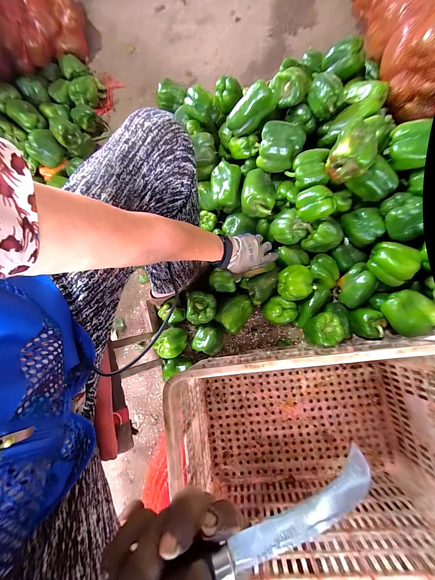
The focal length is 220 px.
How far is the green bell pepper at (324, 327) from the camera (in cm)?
55.9
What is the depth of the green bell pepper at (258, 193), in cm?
60.7
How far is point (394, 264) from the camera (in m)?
0.503
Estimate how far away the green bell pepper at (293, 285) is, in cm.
58.1
